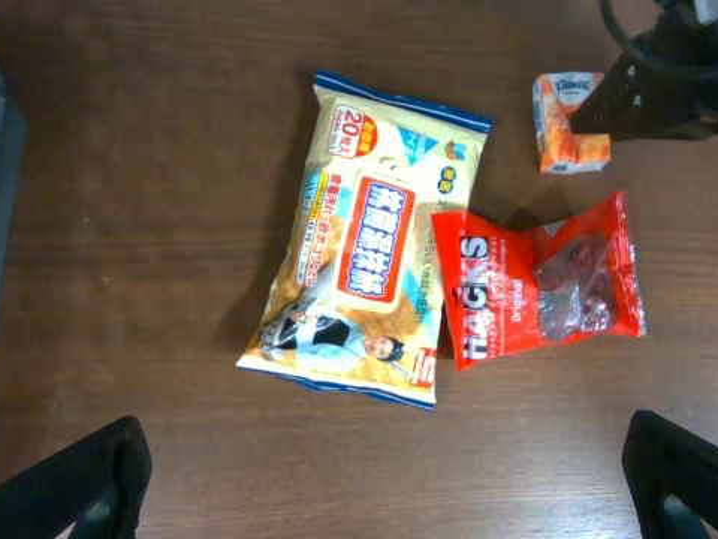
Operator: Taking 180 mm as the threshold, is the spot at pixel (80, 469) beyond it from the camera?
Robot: No
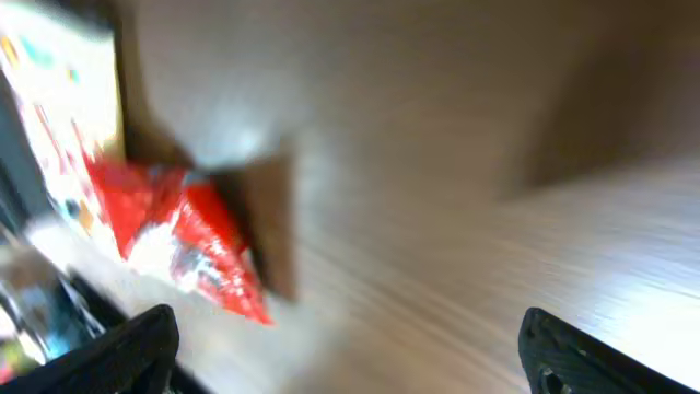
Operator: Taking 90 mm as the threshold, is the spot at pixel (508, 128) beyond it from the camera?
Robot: Yes
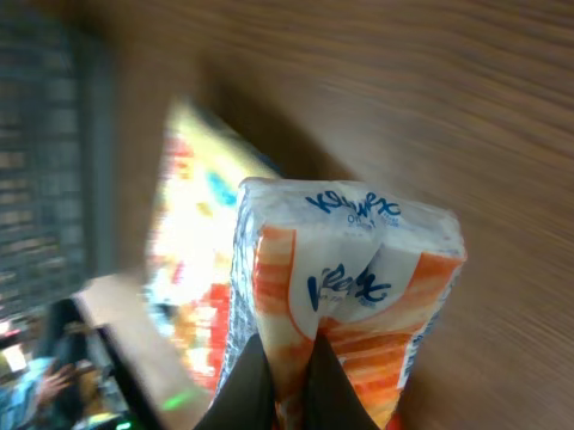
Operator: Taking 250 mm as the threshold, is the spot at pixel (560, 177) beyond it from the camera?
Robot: No
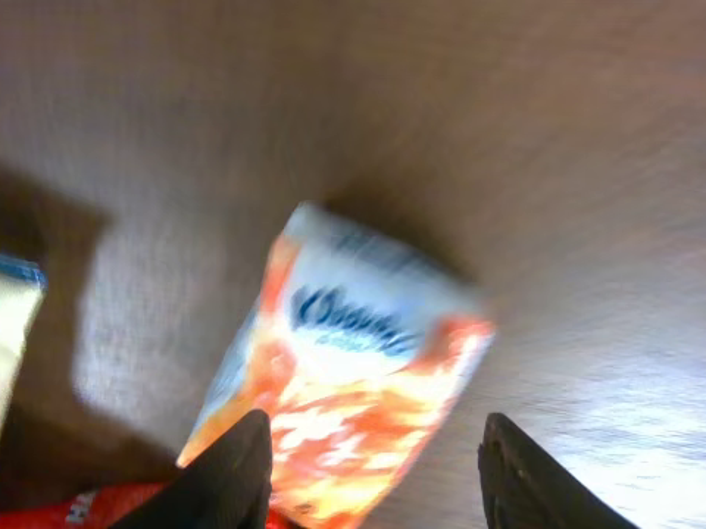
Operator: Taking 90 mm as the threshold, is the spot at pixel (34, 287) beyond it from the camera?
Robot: Yes
